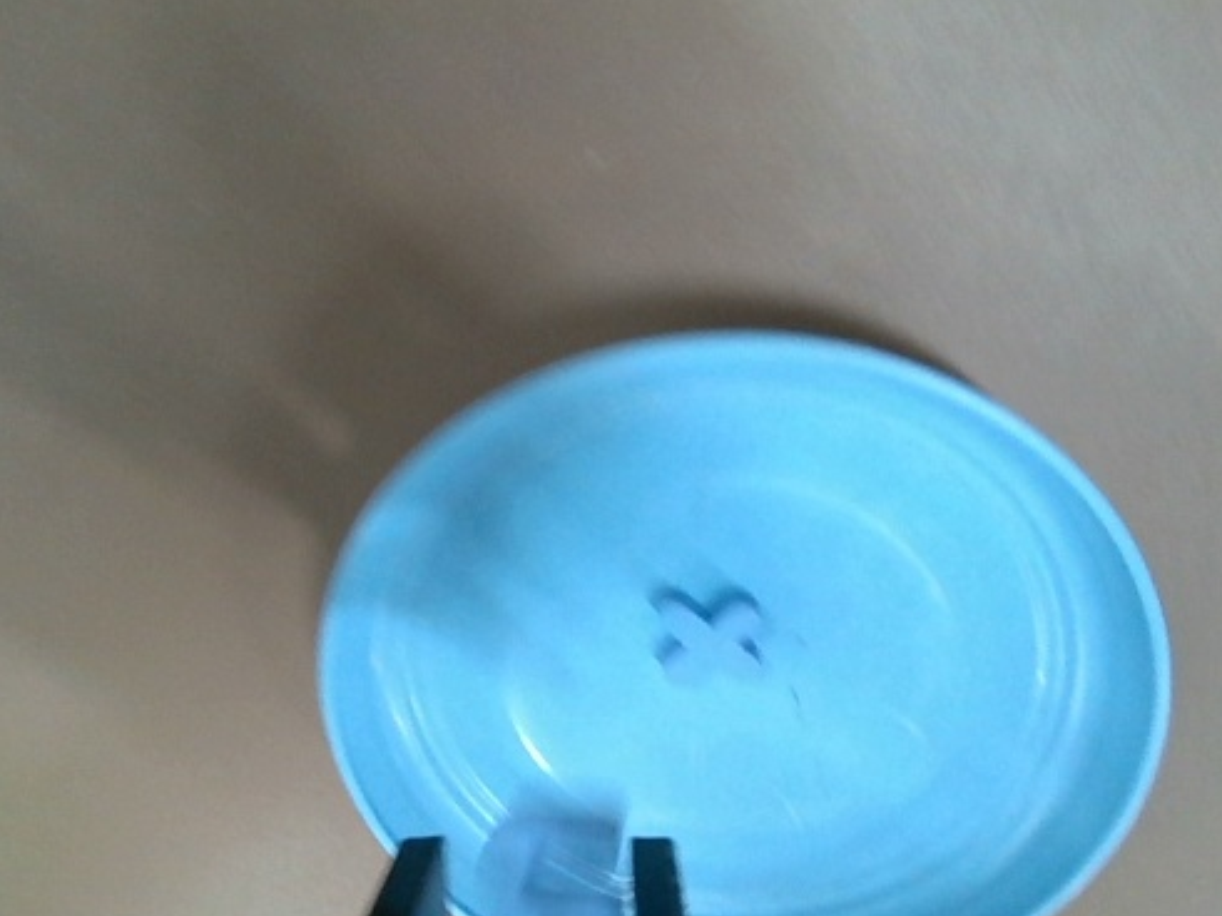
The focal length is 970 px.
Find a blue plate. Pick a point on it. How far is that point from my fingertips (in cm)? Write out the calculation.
Where the fingertips would meet: at (534, 892), depth ≈ 16.4 cm
Blue plate: at (772, 601), depth ≈ 23.1 cm
Forward = object depth − fingertip depth = 23.1 − 16.4 = 6.7 cm
Right of the fingertips ≈ 5.3 cm
Down from the fingertips ≈ -4.6 cm
Total distance = √(forward² + right² + down²) = √(6.7² + 5.3² + (-4.6)²) = 9.7 cm
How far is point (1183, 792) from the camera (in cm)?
25.2
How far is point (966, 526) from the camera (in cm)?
21.4
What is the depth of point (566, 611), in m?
0.236
